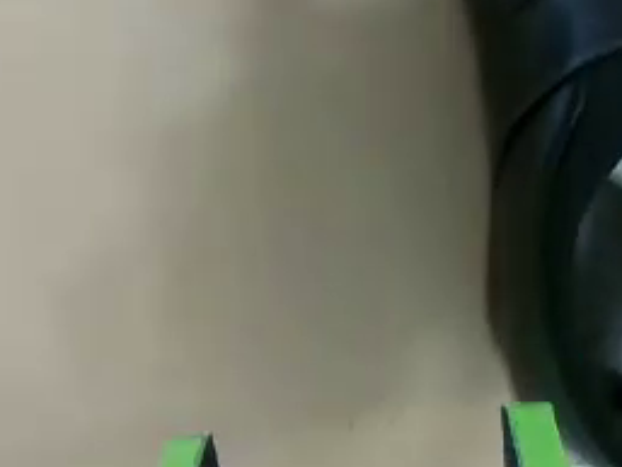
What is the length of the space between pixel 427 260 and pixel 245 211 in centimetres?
6.0

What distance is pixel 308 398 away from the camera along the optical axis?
0.289m

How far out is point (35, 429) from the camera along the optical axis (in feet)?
0.920

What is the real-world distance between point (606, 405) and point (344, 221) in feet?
0.332

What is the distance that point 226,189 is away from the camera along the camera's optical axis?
0.870ft

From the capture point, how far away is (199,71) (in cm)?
25.3

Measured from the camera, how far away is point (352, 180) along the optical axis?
0.269 meters

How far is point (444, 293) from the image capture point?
28.5 centimetres

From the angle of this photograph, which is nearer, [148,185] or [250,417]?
[148,185]

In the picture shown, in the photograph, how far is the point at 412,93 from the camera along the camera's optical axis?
10.37 inches

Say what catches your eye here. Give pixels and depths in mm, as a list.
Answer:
- black shoe [611,85]: 178 mm
- table [6,61]: 245 mm

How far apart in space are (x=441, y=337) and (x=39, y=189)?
13.8cm

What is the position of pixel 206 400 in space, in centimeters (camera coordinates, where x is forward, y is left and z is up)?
(28.5, 3.4, -5.5)

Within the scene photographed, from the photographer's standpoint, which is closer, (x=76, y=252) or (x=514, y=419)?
(x=514, y=419)

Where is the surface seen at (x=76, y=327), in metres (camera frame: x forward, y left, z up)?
(0.272, 0.075, -0.030)

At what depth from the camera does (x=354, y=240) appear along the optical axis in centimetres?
27.5
